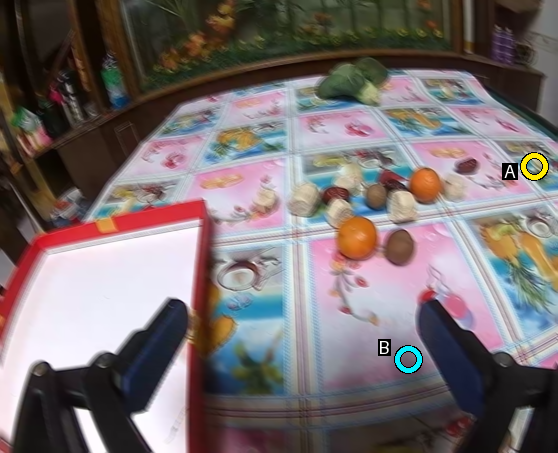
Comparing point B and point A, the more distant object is point A.
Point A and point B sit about 326 mm from each other.
